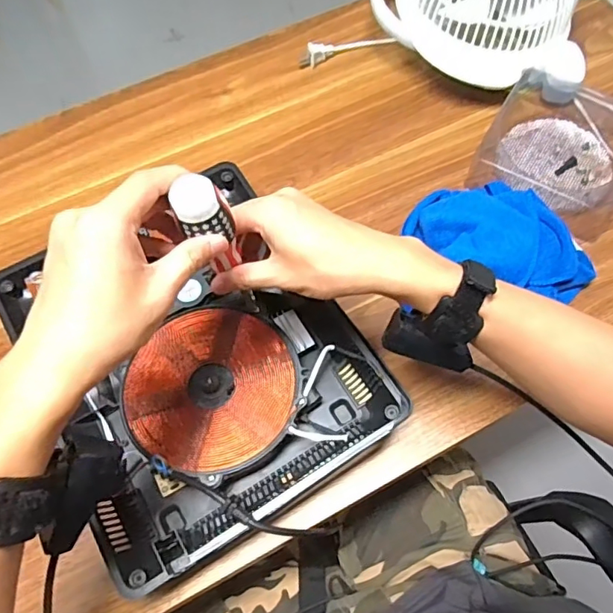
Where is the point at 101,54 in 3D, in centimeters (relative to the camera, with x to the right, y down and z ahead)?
(-73.9, -91.4, 206.5)

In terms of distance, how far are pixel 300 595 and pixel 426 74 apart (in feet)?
2.265

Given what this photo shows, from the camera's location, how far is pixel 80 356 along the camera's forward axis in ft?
0.977

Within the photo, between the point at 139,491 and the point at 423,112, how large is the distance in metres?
0.553

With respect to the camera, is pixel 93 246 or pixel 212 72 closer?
pixel 93 246

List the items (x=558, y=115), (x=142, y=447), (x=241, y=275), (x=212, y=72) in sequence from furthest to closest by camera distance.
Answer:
(x=212, y=72) > (x=558, y=115) > (x=142, y=447) > (x=241, y=275)

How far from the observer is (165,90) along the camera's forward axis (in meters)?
0.731

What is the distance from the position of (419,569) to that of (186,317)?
0.393 meters

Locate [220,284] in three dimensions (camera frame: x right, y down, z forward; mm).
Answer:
(-64, -15, 404)

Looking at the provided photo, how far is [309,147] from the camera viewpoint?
658 millimetres

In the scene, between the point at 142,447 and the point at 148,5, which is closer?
the point at 142,447

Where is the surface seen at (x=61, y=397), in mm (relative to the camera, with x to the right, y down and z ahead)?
(-131, 51, 292)

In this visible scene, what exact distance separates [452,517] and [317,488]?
23.3cm

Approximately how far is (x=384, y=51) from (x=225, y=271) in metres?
0.485

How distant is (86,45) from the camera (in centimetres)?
205.9

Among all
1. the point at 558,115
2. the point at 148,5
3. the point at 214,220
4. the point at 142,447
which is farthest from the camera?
the point at 148,5

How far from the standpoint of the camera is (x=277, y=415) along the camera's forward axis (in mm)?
457

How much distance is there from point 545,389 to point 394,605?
1.111 ft

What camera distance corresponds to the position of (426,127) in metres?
0.661

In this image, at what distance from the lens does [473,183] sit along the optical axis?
0.615m

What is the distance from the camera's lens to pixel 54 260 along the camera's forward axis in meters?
0.307

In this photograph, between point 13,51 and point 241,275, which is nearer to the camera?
point 241,275

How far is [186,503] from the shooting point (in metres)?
0.467
